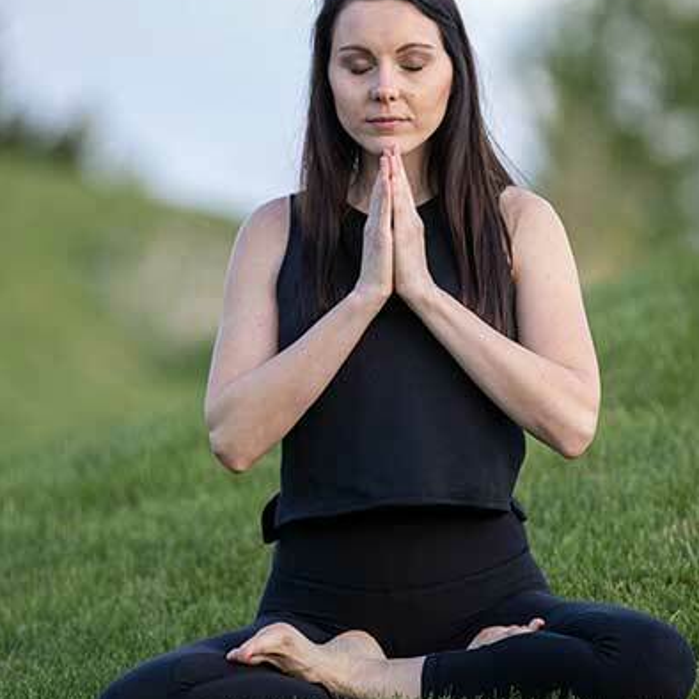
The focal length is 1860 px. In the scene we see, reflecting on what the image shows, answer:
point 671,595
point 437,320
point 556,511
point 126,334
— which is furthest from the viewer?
point 126,334

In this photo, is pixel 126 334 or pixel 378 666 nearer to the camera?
pixel 378 666

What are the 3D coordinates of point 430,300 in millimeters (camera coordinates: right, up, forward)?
(204, 123, 4694)

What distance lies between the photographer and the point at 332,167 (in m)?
5.04

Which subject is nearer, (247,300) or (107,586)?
(247,300)

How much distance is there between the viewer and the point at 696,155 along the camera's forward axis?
44306mm

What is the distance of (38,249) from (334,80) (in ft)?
95.1

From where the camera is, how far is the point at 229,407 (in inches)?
189

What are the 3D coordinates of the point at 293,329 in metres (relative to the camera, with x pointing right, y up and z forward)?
(-0.15, 0.05, 4.93)

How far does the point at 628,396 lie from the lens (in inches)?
342

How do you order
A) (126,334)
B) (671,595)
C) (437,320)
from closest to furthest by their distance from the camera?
(437,320), (671,595), (126,334)

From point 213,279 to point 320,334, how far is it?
98.1 feet

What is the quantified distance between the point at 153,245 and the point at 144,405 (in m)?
9.10

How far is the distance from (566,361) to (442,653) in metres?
0.83

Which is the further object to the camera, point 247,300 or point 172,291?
point 172,291

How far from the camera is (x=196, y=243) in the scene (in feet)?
114

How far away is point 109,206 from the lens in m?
36.0

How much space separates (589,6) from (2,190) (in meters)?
17.5

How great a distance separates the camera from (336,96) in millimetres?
4944

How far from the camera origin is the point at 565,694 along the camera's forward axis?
15.4ft

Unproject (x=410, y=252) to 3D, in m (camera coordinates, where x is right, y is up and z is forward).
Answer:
(0.16, 0.25, 4.74)

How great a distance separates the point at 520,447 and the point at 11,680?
75.5 inches

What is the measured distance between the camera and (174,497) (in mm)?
8544
